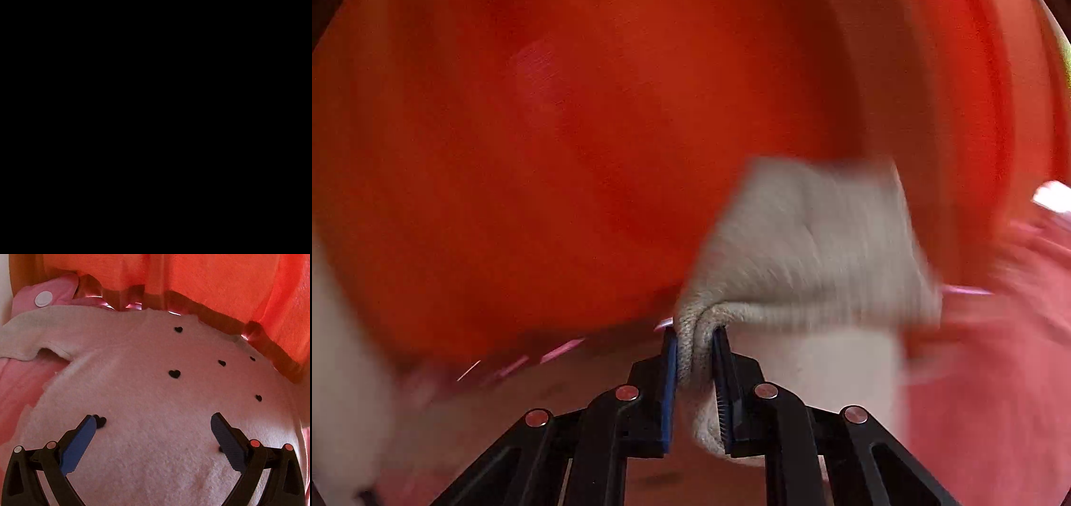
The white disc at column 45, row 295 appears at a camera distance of 21.8 cm.
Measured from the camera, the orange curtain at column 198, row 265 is 21.0 cm away.
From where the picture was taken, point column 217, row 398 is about 20.2 cm away.
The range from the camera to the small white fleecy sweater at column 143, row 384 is 19.1 cm.
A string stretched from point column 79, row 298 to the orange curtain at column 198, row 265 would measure 30.5 cm.
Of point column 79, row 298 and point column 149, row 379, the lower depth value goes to point column 149, row 379.
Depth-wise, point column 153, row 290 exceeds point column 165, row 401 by 9.8 cm.
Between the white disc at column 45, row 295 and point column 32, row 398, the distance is 26.2 cm.
